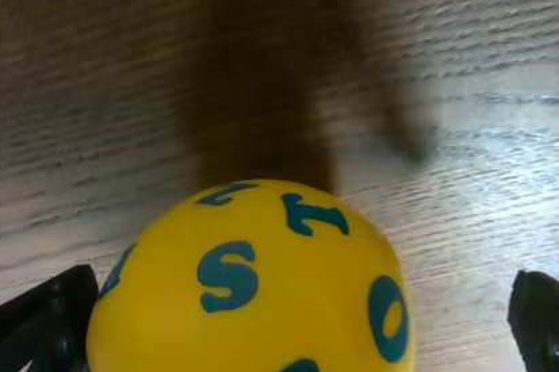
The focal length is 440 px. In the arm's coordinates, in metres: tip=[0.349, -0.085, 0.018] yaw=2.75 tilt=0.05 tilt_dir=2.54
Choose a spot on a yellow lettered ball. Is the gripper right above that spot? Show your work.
Yellow lettered ball: at (253, 288)
Going straight down, the gripper lands at: (307, 214)
Gap right in the image ≈ -0.010 m
Gap up in the image ≈ 0.021 m, ignoring height (the point only appears below the landing spot because of the viewpoint)
Image right, in the arm's axes = (cos(yaw), sin(yaw)) = (cos(2.75), sin(2.75)) = (-0.924, 0.382)
Image up, in the arm's axes = (-sin(yaw), cos(yaw)) = (-0.382, -0.924)
Move = gap right * image right + gap up * image up = -0.010 * (-0.924, 0.382) + 0.021 * (-0.382, -0.924) = (0.001, -0.023) m
Target = tip + move = (0.349, -0.085) + (0.001, -0.023) = (0.350, -0.108) m
Length of the move = sqrt(0.001^2 + (-0.023)^2) = 0.023 m
Lined up (within 0.02 m)? 0.023 >= 0.02, so no
